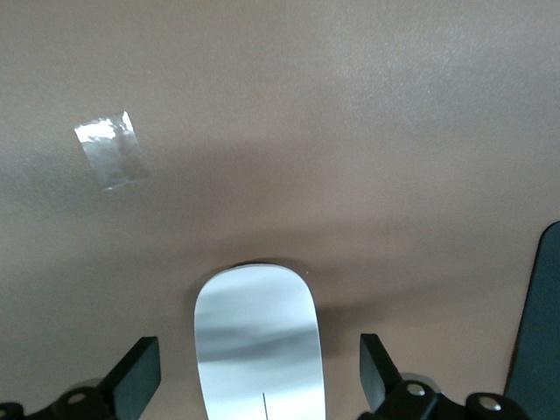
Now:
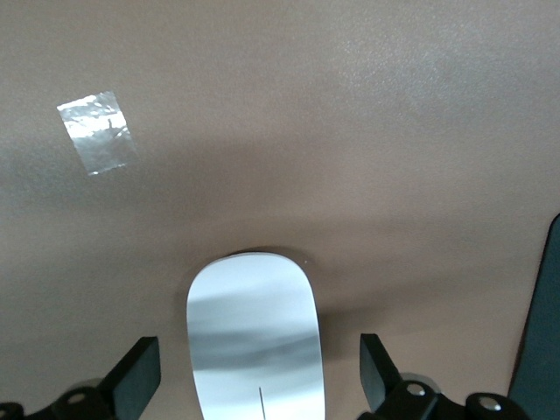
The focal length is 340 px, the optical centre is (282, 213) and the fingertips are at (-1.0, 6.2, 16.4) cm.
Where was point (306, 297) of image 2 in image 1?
[307, 305]
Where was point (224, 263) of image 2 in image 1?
[229, 274]
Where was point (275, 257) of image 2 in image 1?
[277, 268]
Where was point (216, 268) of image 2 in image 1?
[222, 278]
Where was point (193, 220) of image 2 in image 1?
[200, 232]
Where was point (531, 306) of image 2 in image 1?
[524, 313]
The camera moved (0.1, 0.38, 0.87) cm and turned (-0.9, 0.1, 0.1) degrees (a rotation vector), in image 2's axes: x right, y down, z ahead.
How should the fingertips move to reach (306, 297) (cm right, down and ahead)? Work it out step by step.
Same point in image 1: (307, 305)
Lens distortion: small
Corrected for the turn = (307, 305) rotated by (0.9, -0.1, -0.1) degrees = (306, 299)
Shift in y = 299 - 297 = 2 px, too small to triangulate
Depth ≈ 15.3 cm
Right of the camera = (x - centre x) · depth / focal length = (306 - 282) · 15.3 / 340 = 1.1 cm
Down from the camera = (y - centre y) · depth / focal length = (297 - 213) · 15.3 / 340 = 3.8 cm
Offset = (right, down, depth) - fingertips = (1.1, 3.8, 15.3) - (-1.0, 6.2, 16.4) = (2.1, -2.4, -1.1) cm
Between the fingers? no
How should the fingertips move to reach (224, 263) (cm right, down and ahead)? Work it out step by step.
Same point in image 1: (229, 274)
Lens distortion: small
Corrected for the turn = (229, 274) rotated by (0.9, -0.1, -0.1) degrees = (229, 269)
Shift in y = 269 - 263 = 6 px, too small to triangulate
Depth ≈ 15.0 cm
Right of the camera = (x - centre x) · depth / focal length = (224 - 282) · 15.0 / 340 = -2.6 cm
Down from the camera = (y - centre y) · depth / focal length = (263 - 213) · 15.0 / 340 = 2.2 cm
Offset = (right, down, depth) - fingertips = (-2.6, 2.2, 15.0) - (-1.0, 6.2, 16.4) = (-1.6, -4.0, -1.4) cm
Between the fingers? no
